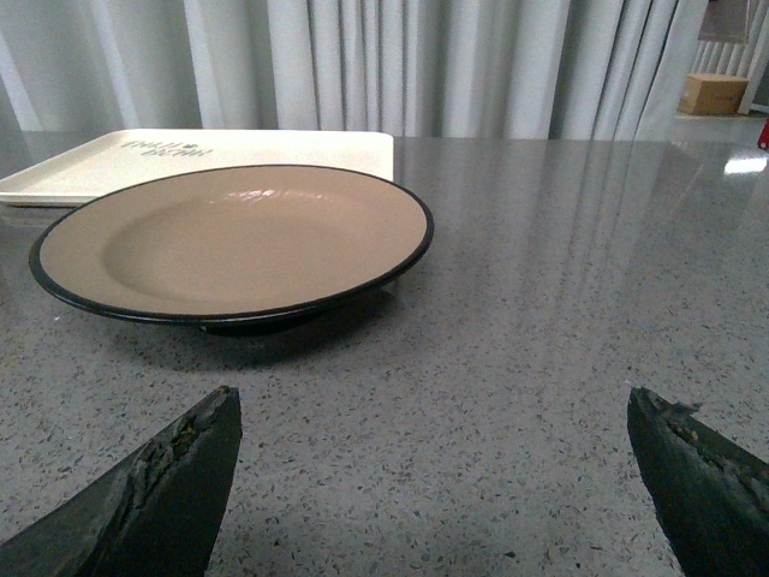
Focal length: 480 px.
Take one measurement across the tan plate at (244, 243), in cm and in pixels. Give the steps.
Real size ≈ 20.9 cm
Edge pixels: (30, 258), (431, 233)
Apparent size = sqrt((431 - 30)^2 + (258 - 233)^2) = 402 px
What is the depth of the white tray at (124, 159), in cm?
52.7
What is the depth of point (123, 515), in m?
0.065
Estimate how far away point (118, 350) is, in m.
0.253
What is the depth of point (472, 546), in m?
0.163
